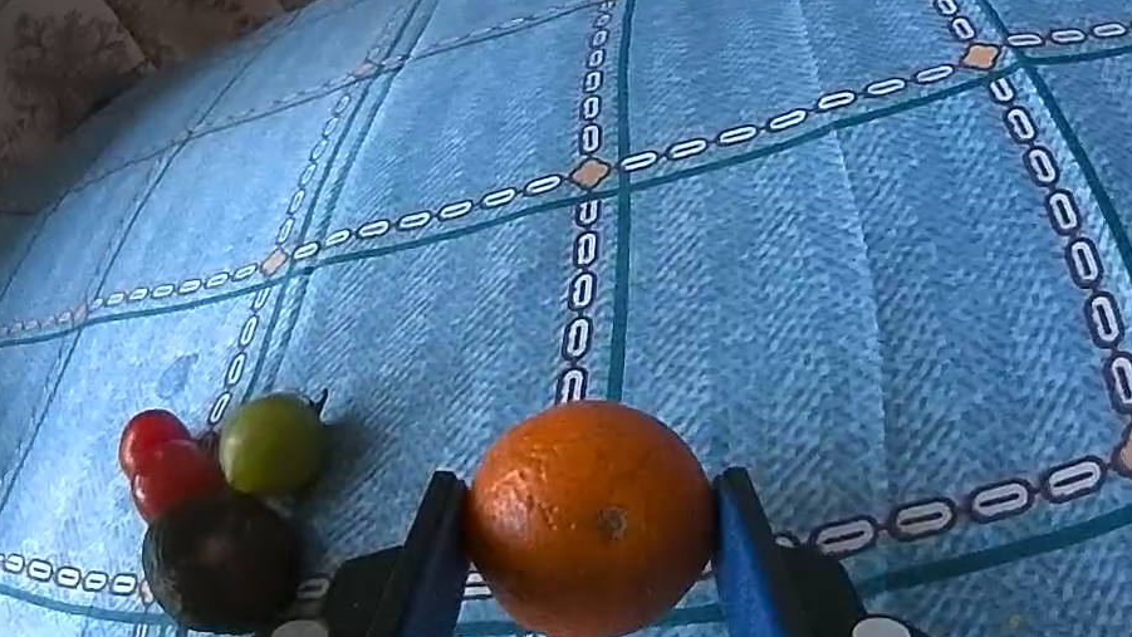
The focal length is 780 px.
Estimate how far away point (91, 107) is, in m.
0.562
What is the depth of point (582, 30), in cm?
30.3
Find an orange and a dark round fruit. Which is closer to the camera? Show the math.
Orange: pixel (593, 505), depth ~ 10.8 cm
Dark round fruit: pixel (223, 562), depth ~ 16.4 cm
Depths: 10.8 < 16.4
Closer to the camera: orange
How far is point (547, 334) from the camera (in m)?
0.203
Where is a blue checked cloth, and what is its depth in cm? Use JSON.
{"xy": [1005, 194], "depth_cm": 17.1}
